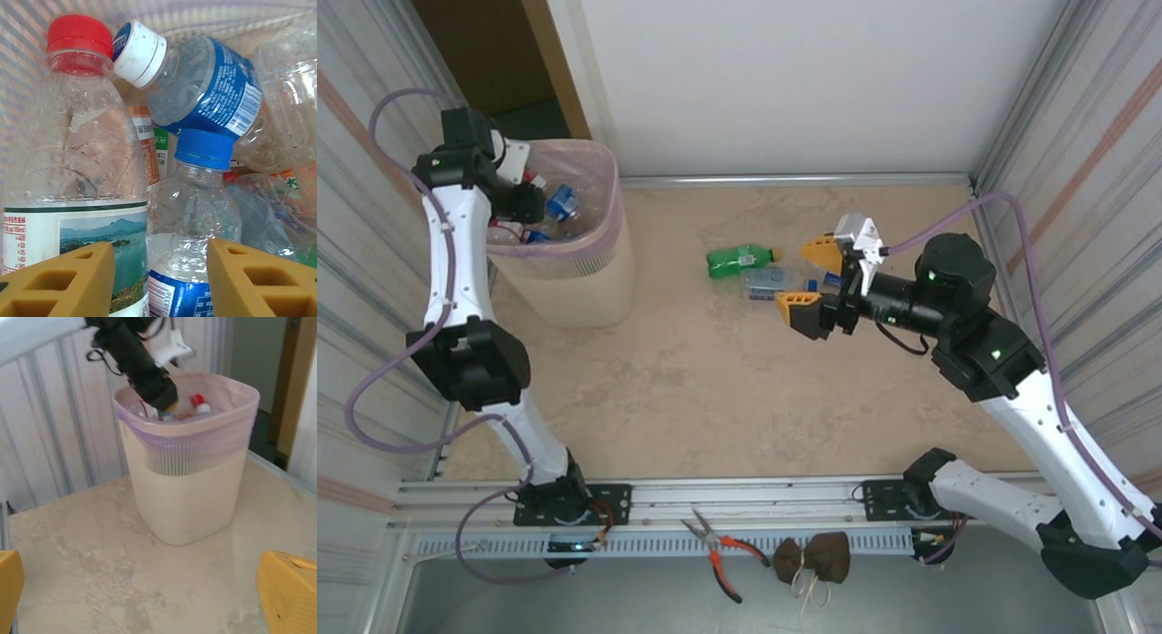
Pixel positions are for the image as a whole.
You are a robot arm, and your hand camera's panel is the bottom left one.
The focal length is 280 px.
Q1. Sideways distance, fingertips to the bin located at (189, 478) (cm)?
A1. Just about 8.7 centimetres right.

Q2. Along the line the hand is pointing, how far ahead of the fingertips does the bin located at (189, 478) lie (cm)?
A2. Close to 36.4 centimetres.

